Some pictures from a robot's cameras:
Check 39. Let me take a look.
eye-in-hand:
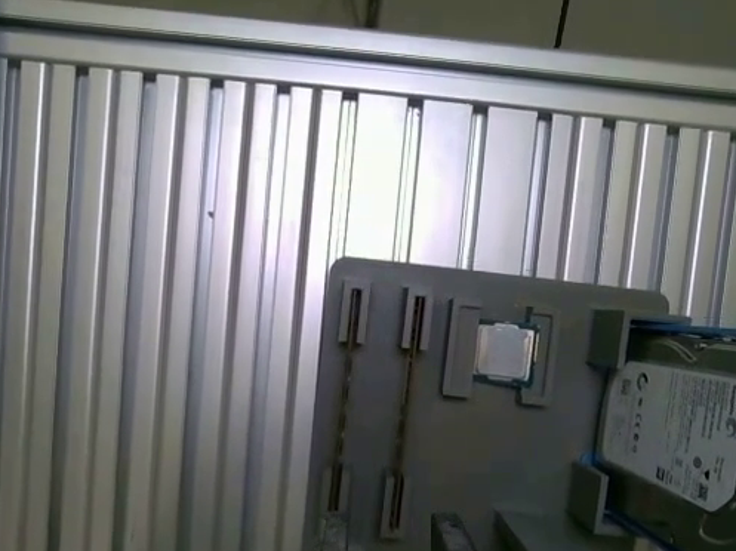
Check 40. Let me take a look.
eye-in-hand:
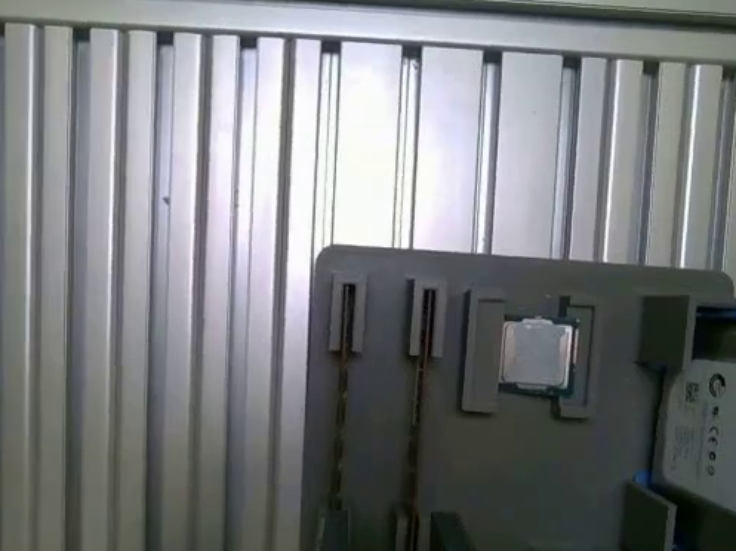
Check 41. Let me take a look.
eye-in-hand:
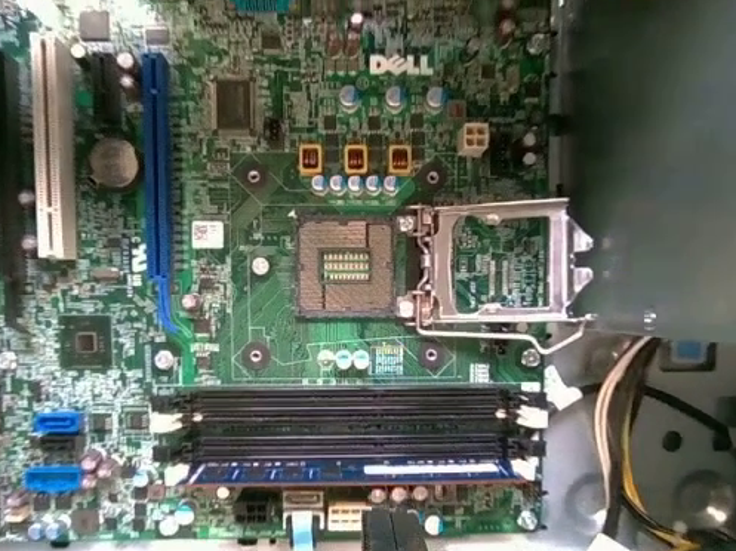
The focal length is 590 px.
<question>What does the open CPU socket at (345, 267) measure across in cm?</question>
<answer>roughly 4 centimeters</answer>
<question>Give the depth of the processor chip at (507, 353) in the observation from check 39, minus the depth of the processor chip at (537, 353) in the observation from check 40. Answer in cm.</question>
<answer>7 centimeters</answer>
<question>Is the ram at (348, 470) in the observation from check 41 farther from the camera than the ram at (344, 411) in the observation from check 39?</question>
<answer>no</answer>
